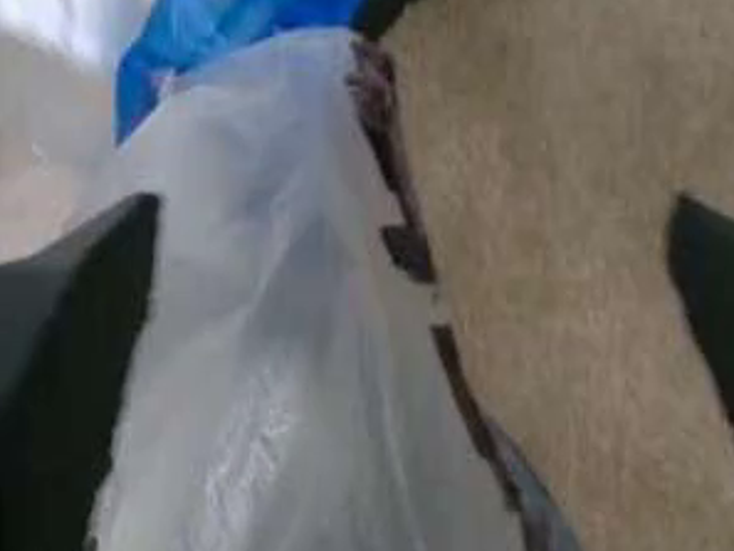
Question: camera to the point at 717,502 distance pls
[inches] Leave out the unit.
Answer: 19.0

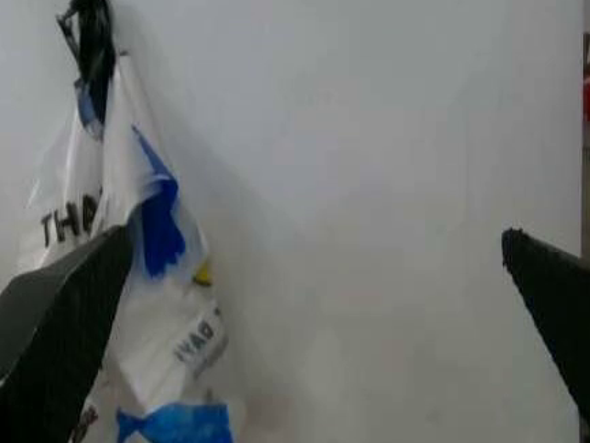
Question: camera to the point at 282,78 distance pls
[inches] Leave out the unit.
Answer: 19.5

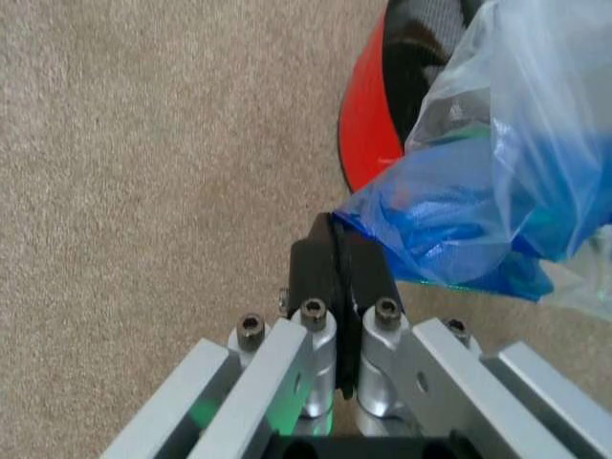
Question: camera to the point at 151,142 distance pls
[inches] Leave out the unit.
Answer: 13.4

